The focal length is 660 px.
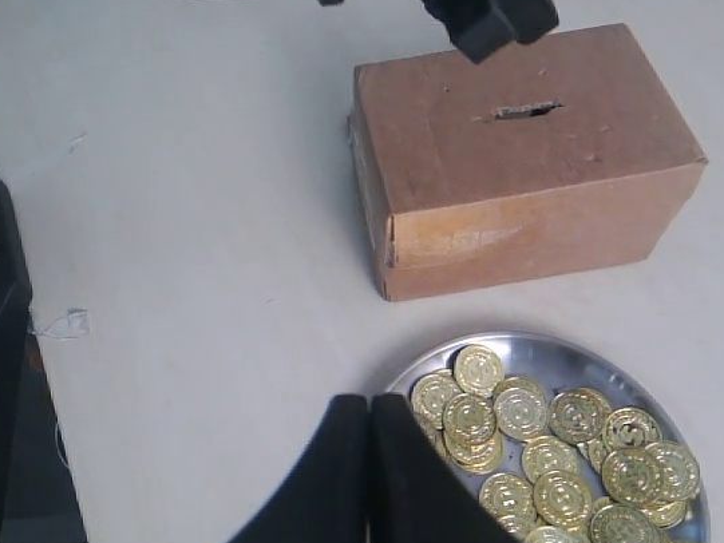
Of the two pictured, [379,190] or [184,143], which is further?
[184,143]

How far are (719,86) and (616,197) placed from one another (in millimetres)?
255

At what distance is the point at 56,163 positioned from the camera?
0.56 meters

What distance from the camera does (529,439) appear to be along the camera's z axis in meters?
0.41

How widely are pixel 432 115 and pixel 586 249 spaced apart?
141 millimetres

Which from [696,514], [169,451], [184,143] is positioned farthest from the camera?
[184,143]

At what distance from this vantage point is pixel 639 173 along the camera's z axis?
392mm

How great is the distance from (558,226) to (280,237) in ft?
0.68

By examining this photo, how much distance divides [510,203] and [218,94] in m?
0.32

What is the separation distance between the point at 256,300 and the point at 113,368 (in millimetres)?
107

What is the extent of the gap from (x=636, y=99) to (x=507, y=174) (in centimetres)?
10.6

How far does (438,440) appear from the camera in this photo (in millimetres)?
418

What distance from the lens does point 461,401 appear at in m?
0.43

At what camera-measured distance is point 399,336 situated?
46.1cm

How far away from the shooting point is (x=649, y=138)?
15.98 inches

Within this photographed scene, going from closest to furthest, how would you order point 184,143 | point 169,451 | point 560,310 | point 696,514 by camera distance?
point 696,514 → point 169,451 → point 560,310 → point 184,143

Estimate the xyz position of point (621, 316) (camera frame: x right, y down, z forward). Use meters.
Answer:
(0.180, 0.031, 0.461)

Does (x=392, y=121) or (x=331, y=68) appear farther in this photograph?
(x=331, y=68)

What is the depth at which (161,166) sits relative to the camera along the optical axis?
55.2cm

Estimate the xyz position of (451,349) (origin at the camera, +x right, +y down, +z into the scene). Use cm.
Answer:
(6.0, 5.2, 44.1)

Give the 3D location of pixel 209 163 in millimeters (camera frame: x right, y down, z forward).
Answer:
(-127, -90, 551)

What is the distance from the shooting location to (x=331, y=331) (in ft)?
1.53

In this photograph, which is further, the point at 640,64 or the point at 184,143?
the point at 184,143
